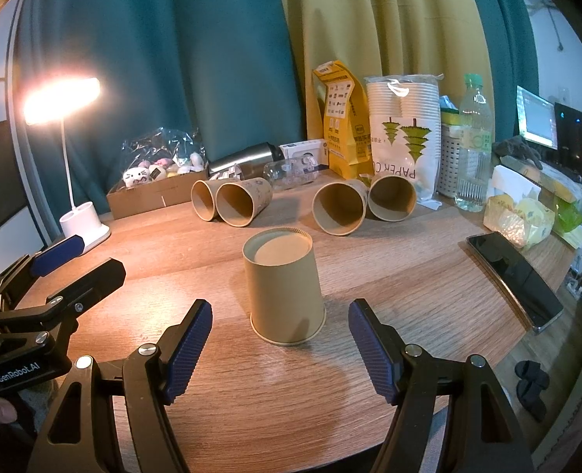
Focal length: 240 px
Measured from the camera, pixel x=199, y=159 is 52.7 cm away.
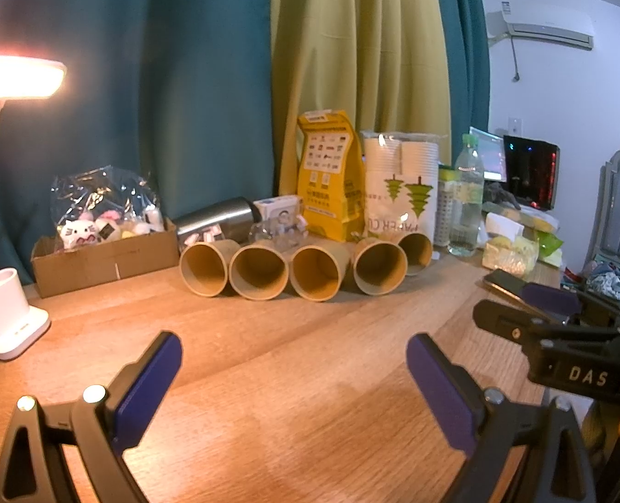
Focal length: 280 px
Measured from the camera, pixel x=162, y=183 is 46.2 cm away.
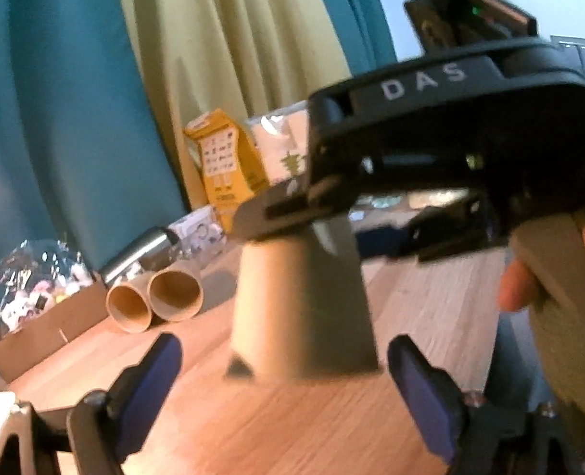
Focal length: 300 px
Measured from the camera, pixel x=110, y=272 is 45.1 cm away.
